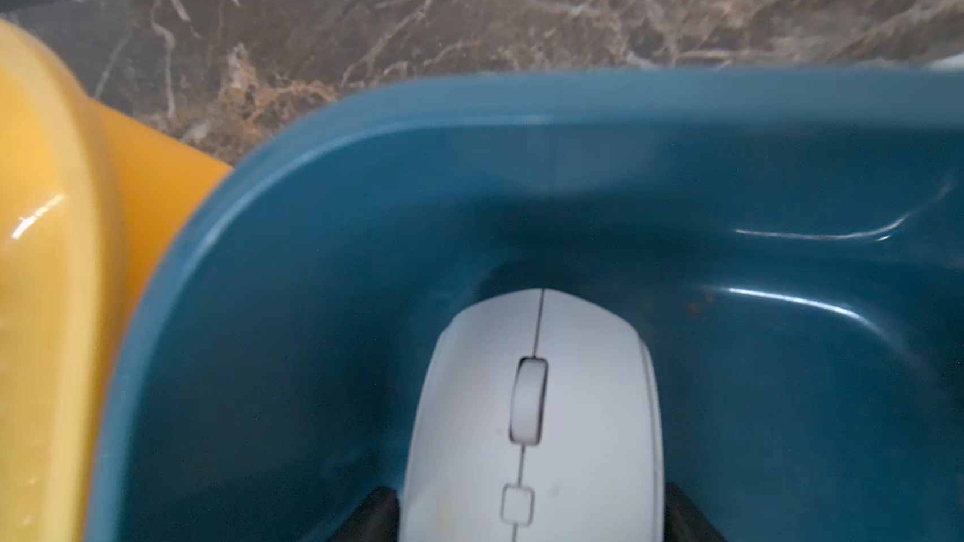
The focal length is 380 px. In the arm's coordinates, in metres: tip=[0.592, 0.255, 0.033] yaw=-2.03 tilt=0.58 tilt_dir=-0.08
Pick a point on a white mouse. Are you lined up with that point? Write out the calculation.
White mouse: pixel (532, 535)
Going straight down, the gripper lands at: (526, 507)
Gap right in the image ≈ 0.006 m
Gap up in the image ≈ 0.005 m, ignoring height (the point only appears below the landing spot because of the viewpoint)
Image right, in the arm's axes = (cos(yaw), sin(yaw)) = (cos(-2.03), sin(-2.03)) = (-0.443, -0.896)
Image up, in the arm's axes = (-sin(yaw), cos(yaw)) = (0.896, -0.443)
Move = gap right × image right + gap up × image up = 0.006 × (-0.443, -0.896) + 0.005 × (0.896, -0.443) = (0.002, -0.008) m
Target = tip + move = (0.592, 0.255) + (0.002, -0.008) = (0.594, 0.247) m
Distance to move = √(0.002² + (-0.008)²) = 0.008 m
Lined up (within 0.02 m)? 0.008 < 0.02, so yes
